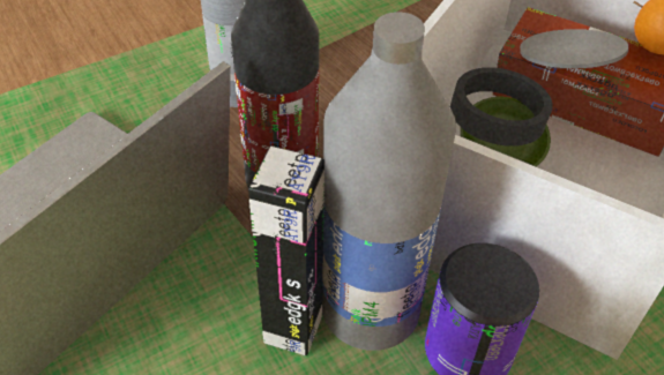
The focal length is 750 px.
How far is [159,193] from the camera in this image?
62.4 cm

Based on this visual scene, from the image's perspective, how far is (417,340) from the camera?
661 millimetres

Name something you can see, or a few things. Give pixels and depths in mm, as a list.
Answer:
- bottle [275, 50]: 610 mm
- can [479, 314]: 553 mm

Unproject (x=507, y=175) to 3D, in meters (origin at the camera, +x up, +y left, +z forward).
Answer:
(0.009, -0.132, 0.574)

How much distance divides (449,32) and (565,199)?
241 mm

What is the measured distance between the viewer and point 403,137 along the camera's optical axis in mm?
469

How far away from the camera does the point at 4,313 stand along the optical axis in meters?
0.531

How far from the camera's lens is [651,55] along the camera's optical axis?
2.586 ft

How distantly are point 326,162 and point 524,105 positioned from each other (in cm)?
32.0

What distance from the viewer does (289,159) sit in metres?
0.516

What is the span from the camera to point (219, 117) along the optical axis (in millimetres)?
635

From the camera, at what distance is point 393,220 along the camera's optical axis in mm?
516

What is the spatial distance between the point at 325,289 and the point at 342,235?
0.328 ft

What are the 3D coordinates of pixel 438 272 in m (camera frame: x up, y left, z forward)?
(-0.079, -0.098, 0.706)

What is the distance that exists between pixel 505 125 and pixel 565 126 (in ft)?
0.562
